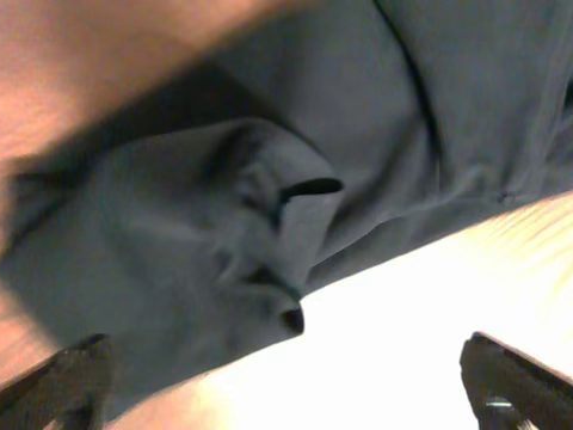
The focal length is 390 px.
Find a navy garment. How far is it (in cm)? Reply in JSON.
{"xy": [394, 117], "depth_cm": 23.8}
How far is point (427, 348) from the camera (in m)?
0.271
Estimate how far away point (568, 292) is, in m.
0.281
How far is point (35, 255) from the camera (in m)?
0.220
